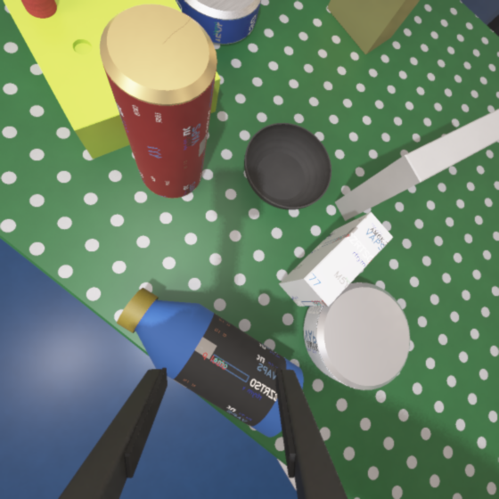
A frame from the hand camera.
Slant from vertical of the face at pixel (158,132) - 0°
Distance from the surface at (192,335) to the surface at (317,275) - 95 mm
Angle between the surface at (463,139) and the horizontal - 0°
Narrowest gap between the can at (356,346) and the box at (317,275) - 5 mm
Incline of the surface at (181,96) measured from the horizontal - 46°
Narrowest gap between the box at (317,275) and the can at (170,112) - 112 mm
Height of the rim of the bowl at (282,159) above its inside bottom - 24 mm
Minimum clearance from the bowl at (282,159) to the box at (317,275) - 33 mm
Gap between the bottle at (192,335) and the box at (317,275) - 45 mm
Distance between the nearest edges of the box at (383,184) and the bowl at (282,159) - 20 mm
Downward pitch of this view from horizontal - 74°
